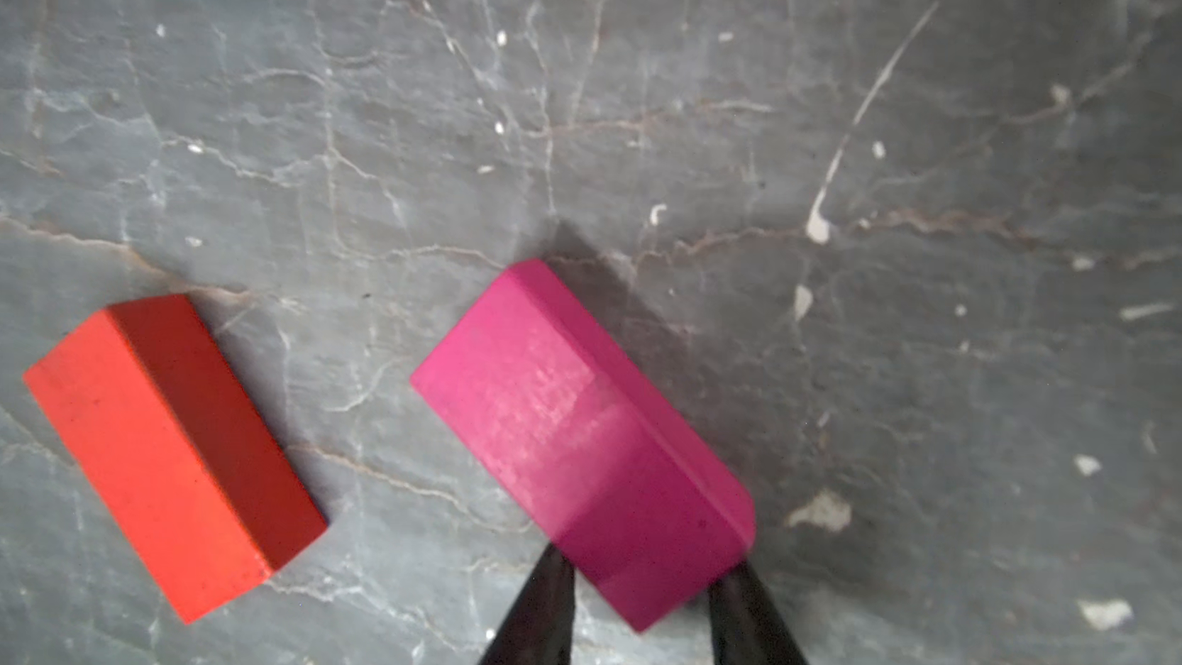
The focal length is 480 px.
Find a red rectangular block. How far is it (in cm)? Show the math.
Position in the image: (169, 446)
Endpoints: (91, 316), (261, 583)
Size in pixels = sqrt((261 - 91)^2 + (583 - 316)^2) = 317 px
Real size ≈ 6.0 cm
Distance from the camera = focal length * real size / size in pixels = 480 * 6.0 / 317 = 9.1 cm
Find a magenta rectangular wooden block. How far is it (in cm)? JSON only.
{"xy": [580, 432], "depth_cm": 8.1}
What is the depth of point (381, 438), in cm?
10.5
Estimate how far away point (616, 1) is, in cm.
8.3
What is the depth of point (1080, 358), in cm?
8.1
